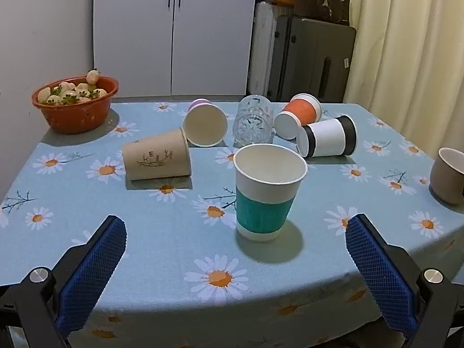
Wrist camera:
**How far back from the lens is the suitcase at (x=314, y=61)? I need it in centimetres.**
132.0 centimetres

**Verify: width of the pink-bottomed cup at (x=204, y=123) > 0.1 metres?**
nope

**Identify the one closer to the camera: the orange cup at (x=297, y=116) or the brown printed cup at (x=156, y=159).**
the brown printed cup

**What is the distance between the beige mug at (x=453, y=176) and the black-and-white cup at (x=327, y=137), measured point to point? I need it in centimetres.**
22.8 centimetres

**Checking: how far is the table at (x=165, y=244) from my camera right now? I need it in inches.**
10.8 inches

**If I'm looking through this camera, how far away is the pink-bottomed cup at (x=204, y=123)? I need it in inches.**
18.0 inches

